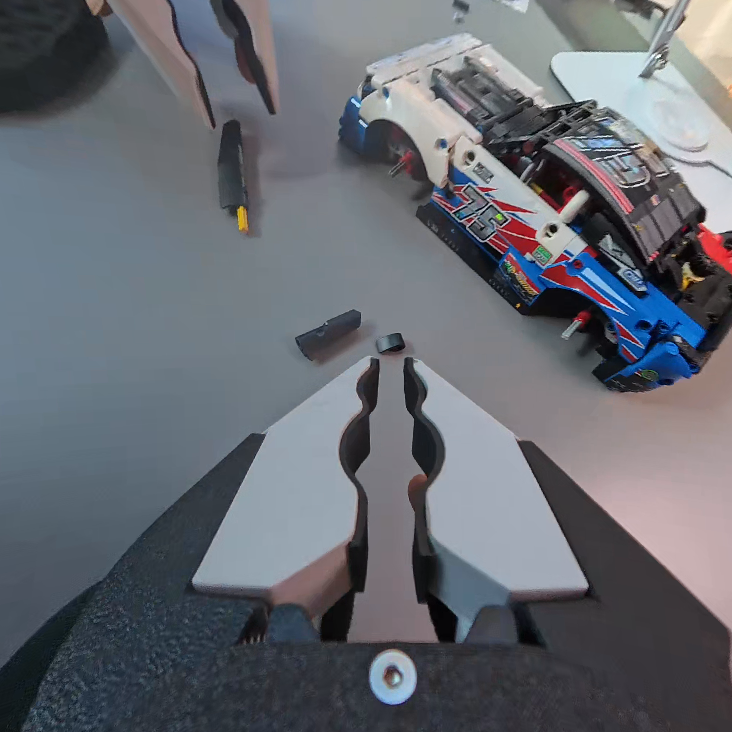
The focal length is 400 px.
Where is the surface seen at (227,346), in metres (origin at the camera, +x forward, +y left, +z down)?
(0.211, 0.068, -0.008)

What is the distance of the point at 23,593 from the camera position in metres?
0.152

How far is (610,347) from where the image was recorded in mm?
240

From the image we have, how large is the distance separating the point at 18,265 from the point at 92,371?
0.228 feet

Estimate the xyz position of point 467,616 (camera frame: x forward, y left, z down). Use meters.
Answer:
(0.068, -0.019, 0.046)

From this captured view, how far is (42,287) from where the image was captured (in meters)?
0.210

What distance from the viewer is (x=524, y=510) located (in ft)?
0.238

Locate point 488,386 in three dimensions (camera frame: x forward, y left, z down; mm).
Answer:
(223, -72, 13)

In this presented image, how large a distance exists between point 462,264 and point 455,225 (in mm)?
26

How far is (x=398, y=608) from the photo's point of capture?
0.542ft

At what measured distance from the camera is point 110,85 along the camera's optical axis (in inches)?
11.01

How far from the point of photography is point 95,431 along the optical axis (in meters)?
0.183

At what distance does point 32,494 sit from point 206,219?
161 millimetres

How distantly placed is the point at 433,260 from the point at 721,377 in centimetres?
21.2

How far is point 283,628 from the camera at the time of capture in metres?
0.056

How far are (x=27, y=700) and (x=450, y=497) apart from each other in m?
0.153

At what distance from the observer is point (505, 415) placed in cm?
21.6

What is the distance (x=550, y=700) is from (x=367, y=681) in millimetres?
22
